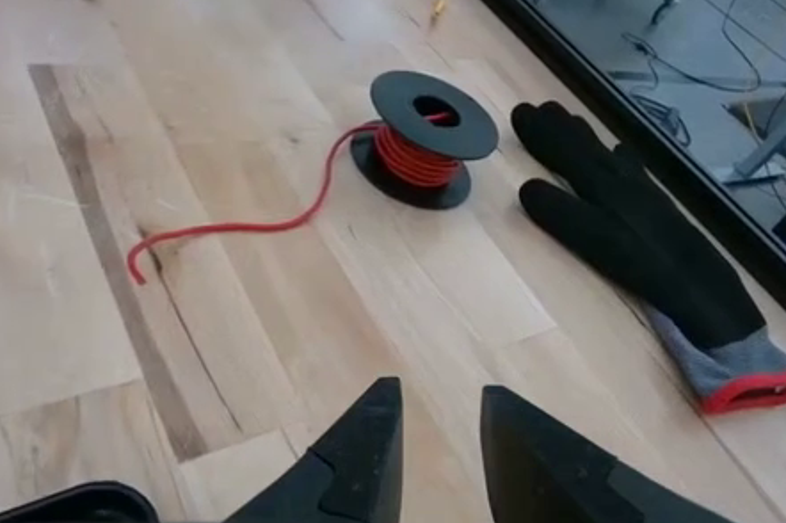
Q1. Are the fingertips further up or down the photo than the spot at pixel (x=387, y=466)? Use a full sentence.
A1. The fingertips are further up in the photo.

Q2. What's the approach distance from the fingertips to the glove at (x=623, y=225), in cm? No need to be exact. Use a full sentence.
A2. The along-axis distance from the fingertips to the glove at (x=623, y=225) works out to 21 centimetres.

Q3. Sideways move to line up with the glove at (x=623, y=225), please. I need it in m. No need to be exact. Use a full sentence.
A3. The sideways correction needed to align the end effector with the glove at (x=623, y=225) is 0.11 metres right.

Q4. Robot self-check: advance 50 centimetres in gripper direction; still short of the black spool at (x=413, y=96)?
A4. no

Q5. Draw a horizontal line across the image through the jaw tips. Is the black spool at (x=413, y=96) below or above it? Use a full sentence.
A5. In the image, the black spool at (x=413, y=96) is above the jaw tips.

